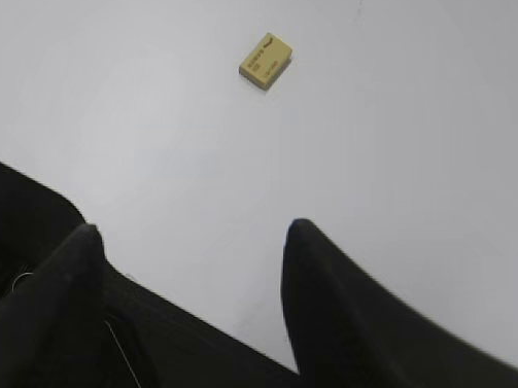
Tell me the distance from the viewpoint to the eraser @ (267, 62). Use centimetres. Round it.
33 centimetres.
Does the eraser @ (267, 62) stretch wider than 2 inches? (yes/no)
No.
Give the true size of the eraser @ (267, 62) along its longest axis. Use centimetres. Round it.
3 centimetres.
